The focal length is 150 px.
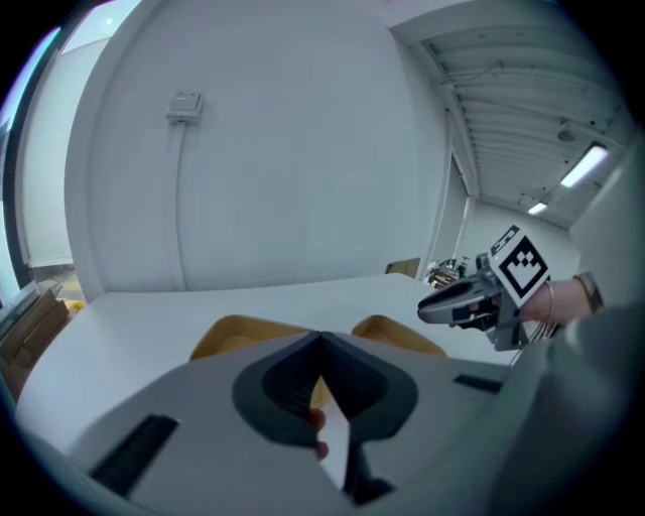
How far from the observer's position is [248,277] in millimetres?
475

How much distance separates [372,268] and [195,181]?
0.891 meters

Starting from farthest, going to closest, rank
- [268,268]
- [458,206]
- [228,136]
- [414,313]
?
[458,206], [268,268], [414,313], [228,136]

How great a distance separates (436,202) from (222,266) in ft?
5.989

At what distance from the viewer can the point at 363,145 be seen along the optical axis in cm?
56.2

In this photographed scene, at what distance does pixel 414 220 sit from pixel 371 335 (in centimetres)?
106.5

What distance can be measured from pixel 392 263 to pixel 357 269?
0.383 meters

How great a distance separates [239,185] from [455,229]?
4.777m

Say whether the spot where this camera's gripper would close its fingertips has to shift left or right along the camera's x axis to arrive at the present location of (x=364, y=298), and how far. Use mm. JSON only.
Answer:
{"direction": "right", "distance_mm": 130}

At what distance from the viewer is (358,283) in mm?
563

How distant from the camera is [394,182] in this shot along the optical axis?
2.497ft

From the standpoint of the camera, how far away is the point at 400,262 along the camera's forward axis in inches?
42.85

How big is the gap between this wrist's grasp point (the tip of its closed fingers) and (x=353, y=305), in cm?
33.8

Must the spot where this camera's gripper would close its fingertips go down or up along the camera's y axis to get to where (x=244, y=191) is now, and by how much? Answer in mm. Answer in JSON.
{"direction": "up", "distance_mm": 244}

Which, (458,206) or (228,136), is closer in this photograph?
(228,136)

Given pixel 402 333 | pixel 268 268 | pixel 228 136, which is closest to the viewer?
pixel 402 333

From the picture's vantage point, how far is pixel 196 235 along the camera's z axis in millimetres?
354

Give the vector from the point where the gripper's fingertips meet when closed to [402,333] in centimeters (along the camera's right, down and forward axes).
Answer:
(15.9, 10.1, 16.1)

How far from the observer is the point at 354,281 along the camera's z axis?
579mm

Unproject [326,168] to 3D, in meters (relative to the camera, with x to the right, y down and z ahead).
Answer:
(0.017, -0.324, 0.507)

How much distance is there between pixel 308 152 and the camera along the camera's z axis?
452mm

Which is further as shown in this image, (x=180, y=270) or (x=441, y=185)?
(x=441, y=185)

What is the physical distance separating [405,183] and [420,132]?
473 millimetres

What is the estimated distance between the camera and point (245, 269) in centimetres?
46.3

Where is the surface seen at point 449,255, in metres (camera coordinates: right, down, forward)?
(3.665, -0.064, 3.575)

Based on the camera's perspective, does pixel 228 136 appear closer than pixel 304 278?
Yes

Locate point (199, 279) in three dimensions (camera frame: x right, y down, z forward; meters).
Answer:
(-0.372, 0.067, 0.388)
